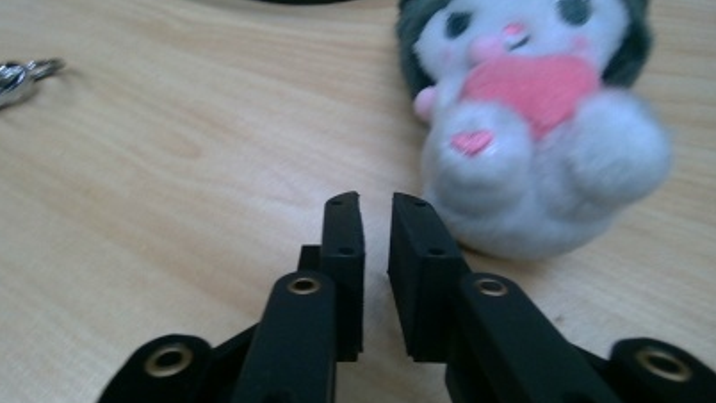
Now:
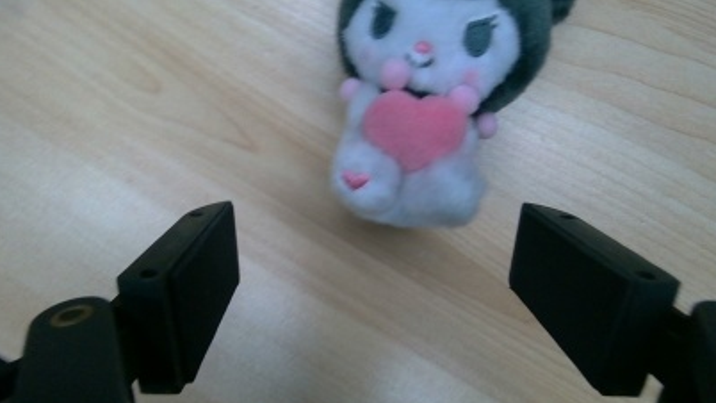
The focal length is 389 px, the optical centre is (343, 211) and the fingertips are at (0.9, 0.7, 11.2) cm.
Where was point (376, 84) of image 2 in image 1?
[466, 64]
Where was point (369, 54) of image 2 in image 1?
[449, 52]
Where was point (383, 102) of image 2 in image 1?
[486, 64]
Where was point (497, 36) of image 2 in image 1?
[597, 4]
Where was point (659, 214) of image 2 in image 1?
out of view
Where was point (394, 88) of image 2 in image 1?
[493, 55]
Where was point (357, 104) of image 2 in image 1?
[444, 95]
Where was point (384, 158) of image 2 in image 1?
[506, 112]
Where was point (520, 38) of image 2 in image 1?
[624, 3]
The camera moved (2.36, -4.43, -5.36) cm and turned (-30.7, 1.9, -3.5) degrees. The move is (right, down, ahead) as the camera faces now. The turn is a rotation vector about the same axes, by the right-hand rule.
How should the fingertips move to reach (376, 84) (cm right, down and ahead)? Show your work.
Match in image 1: (466, 64)
Lens distortion: small
Without the rotation = (466, 64) rotated by (30.7, -1.9, 3.5) degrees = (528, -257)
Parallax in y = -257 - 84 = -341 px
Pixels from centre = -257 - 211 = -468 px
Depth = (focal length * move down - pixels from centre * move ahead) / parallax = (389 * (-4.43) - (-468) * (-5.36)) / (-341) = (-1723.27 - 2508.48) / (-341) = -4231.75 / (-341) = 12.4 cm
Right of the camera = (x - centre x) * depth / focal length = (376 - 343) * 12.4 / 389 = 1.1 cm
Down from the camera = (y - centre y) * depth / focal length = (84 - 211) * 12.4 / 389 = -4.0 cm
Offset = (right, down, depth) - fingertips = (1.1, -4.0, 12.4) - (0.9, 0.7, 11.2) = (0.2, -4.7, 1.2) cm
Between the fingers? no
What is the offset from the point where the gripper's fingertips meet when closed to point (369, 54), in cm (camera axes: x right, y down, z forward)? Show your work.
Match in image 1: (449, 52)
Lens distortion: small
Without the rotation = (449, 52) rotated by (30.7, -1.9, 3.5) degrees = (509, -286)
Parallax in y = -286 - 54 = -340 px
Pixels from centre = -286 - 211 = -497 px
Depth = (focal length * move down - pixels from centre * move ahead) / parallax = (389 * (-4.43) - (-497) * (-5.36)) / (-340) = (-1723.27 - 2663.92) / (-340) = -4387.19 / (-340) = 12.9 cm
Right of the camera = (x - centre x) * depth / focal length = (369 - 343) * 12.9 / 389 = 0.9 cm
Down from the camera = (y - centre y) * depth / focal length = (54 - 211) * 12.9 / 389 = -5.2 cm
Offset = (right, down, depth) - fingertips = (0.9, -5.2, 12.9) - (0.9, 0.7, 11.2) = (0.0, -5.9, 1.7) cm
Between the fingers? no
